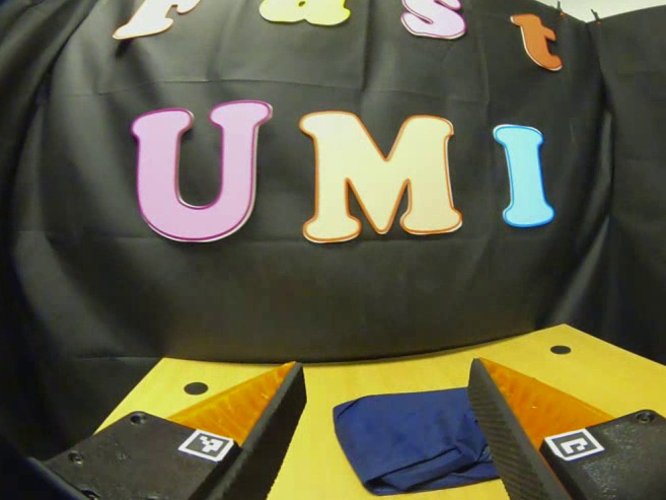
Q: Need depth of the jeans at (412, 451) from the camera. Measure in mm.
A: 369
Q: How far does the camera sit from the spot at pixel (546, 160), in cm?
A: 68.9
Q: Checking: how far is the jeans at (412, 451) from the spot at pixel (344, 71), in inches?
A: 31.4
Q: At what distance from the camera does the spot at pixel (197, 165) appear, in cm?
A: 60.0
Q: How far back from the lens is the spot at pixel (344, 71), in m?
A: 0.598
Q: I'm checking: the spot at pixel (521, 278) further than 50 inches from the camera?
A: no
